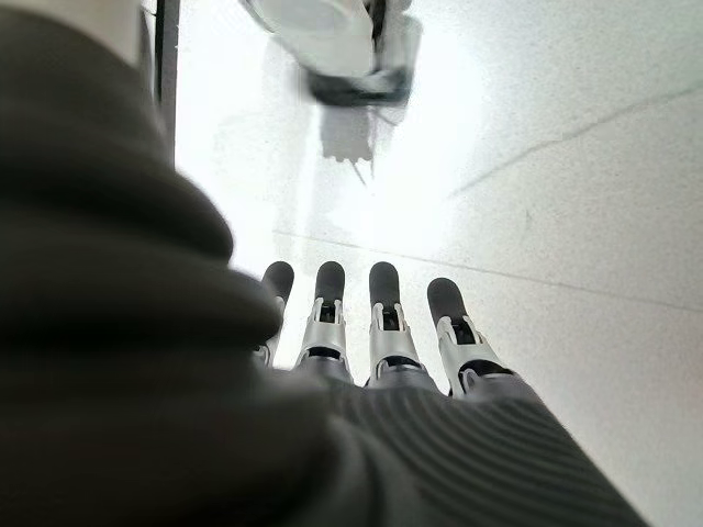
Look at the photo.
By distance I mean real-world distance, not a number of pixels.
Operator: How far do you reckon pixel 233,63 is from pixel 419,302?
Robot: approx. 52.4 centimeters
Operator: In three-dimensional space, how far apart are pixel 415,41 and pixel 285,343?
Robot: approx. 57.2 centimeters
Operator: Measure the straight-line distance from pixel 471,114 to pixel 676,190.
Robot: approx. 33.7 centimeters
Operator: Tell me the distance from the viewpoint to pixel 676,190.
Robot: approx. 49.5 centimeters
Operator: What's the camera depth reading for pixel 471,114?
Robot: approx. 52.1 centimeters
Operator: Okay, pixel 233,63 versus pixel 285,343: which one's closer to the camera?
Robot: pixel 233,63
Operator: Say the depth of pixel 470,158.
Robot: approx. 53.6 centimeters
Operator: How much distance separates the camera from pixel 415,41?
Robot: approx. 50.8 centimeters
